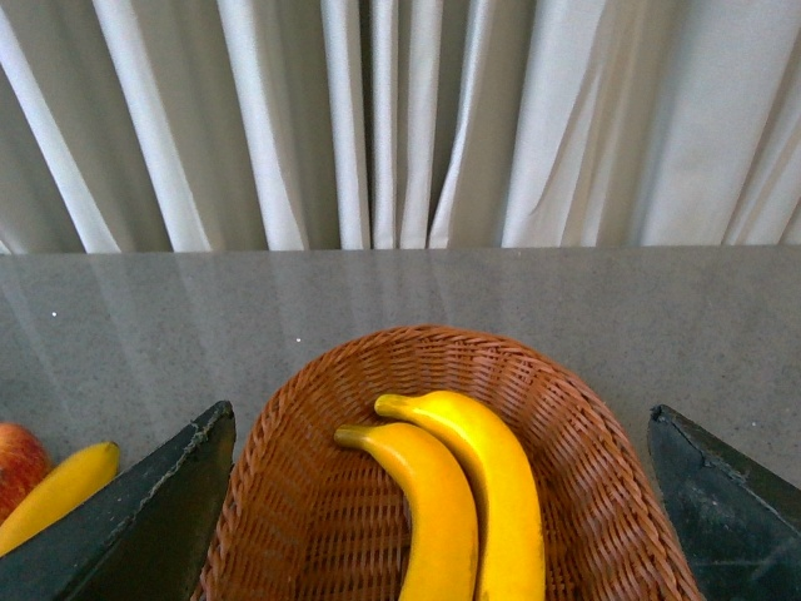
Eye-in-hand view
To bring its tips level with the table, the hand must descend 23.4 cm.
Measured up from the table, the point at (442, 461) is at 5.3 cm.
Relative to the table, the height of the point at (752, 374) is 0.0 cm.
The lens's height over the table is 30.9 cm.
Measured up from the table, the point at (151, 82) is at 21.8 cm.
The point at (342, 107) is 18.7 cm above the table.
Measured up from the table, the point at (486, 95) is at 19.8 cm.
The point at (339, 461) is 1.6 cm above the table.
